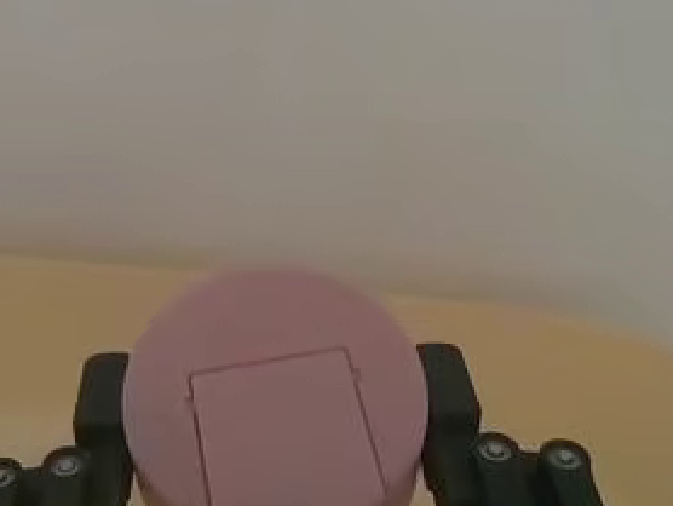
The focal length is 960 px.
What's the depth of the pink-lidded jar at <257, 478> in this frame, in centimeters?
15.2cm
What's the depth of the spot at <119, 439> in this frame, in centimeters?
15.9cm
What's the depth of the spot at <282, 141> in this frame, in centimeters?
31.1cm
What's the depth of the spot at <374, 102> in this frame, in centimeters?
30.2cm
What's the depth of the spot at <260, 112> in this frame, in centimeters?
30.4cm
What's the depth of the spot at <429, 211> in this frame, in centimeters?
32.9cm
